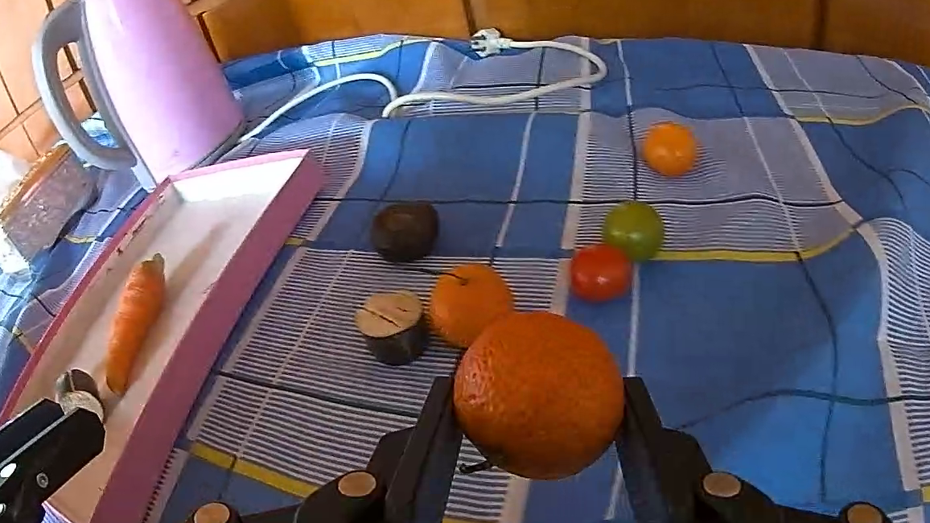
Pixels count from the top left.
**To put a marker next to the pink kettle on the side nearest the dark fruit at (405,231), should it go on the right or left of the pink kettle in the photo?
A. right
B. left**
A

**If this photo were cut into a left photo and a right photo, which one, right or left, would the pink kettle mostly be missing from?
A. right
B. left**
A

**Suppose the robot picks up the carrot, then the dark fruit at (405,231). Which way does its hand move between the picks, left or right?
A. left
B. right**
B

**If the image were flipped top to bottom before planning, on which side, right or left, would the carrot appear?
A. left
B. right**
A

**Scanning the photo from top to bottom, which of the pink kettle or the dark fruit at (405,231) would you reach first?
A. the dark fruit
B. the pink kettle**
B

